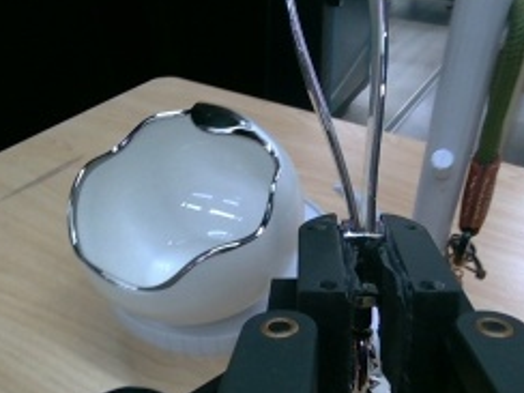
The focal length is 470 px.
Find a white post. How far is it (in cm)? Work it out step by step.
Position in the image: (462, 91)
Edge pixels: (434, 99), (482, 112)
Size in pixels = √((482 - 434)² + (112 - 99)²) = 50 px
Physical size ≈ 1.9 cm
Depth = focal length × physical size / size in pixels = 470 × 1.9 / 50 = 17.9 cm
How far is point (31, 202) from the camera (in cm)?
39.3
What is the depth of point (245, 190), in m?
0.308
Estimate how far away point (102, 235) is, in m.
0.286
